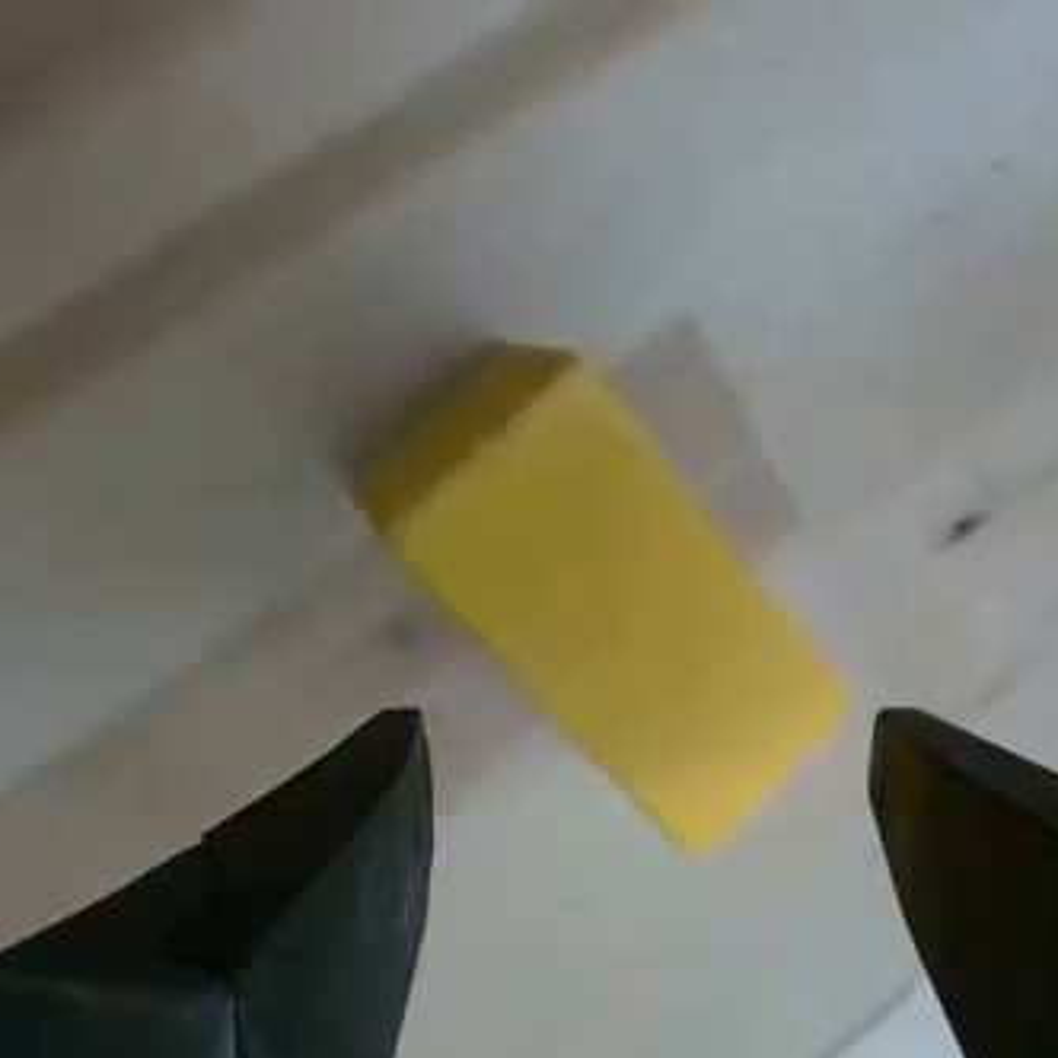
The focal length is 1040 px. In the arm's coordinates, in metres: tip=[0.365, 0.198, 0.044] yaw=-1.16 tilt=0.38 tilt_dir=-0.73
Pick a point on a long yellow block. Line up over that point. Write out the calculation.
Long yellow block: at (540, 521)
Going straight down, the gripper lands at: (615, 706)
Error right in the image ≈ -0.010 m
Error up in the image ≈ 0.023 m
Image right, in the arm's axes = (cos(yaw), sin(yaw)) = (cos(-1.16), sin(-1.16)) = (0.399, -0.917)
Image up, in the arm's axes = (-sin(yaw), cos(yaw)) = (0.917, 0.399)
Move = error right × image right + error up × image up = -0.010 × (0.399, -0.917) + 0.023 × (0.917, 0.399) = (0.017, 0.018) m
New position = tip + move = (0.365, 0.198) + (0.017, 0.018) = (0.382, 0.216) m
Length of the move = √(0.017² + 0.018²) = 0.025 m
Lined up before moving (within 0.02 m)? 0.025 ≥ 0.02, so no
